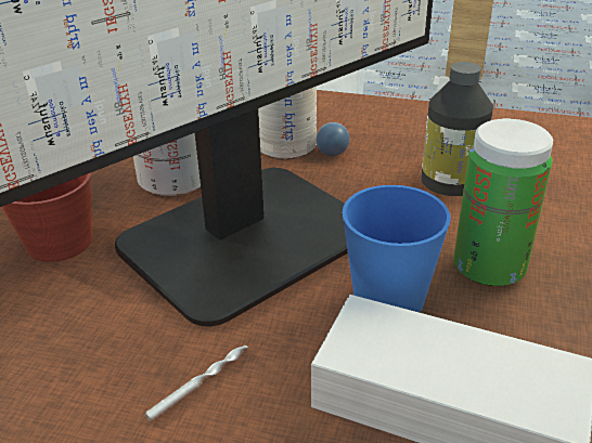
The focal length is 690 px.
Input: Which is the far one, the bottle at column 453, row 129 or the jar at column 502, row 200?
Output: The bottle.
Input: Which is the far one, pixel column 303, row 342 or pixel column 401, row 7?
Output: Pixel column 401, row 7.
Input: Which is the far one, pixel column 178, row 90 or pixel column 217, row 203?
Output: Pixel column 217, row 203.
